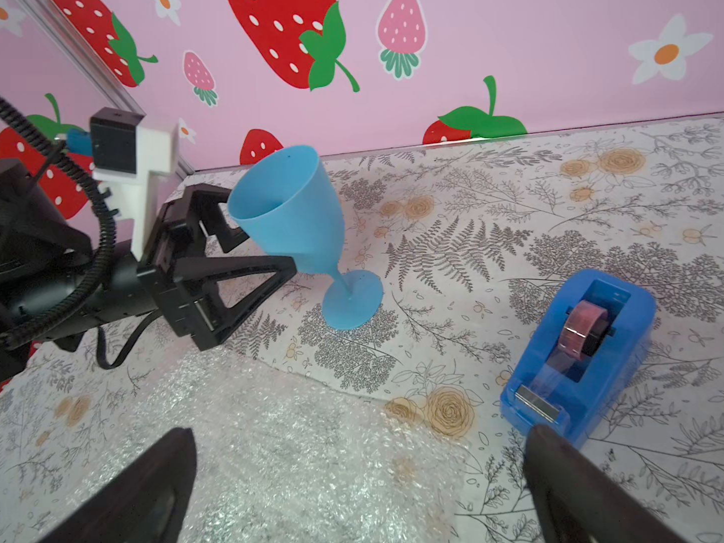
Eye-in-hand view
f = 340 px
- Scanning sideways across the image, starting from which edge, right or left, would the darker blue tape dispenser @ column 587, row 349 turn up sooner?
(a) right
(b) left
- (a)
- If this photo were printed on thin paper, held up to a light and viewed from the back, on which side would the darker blue tape dispenser be: right or left?
(a) right
(b) left
- (b)
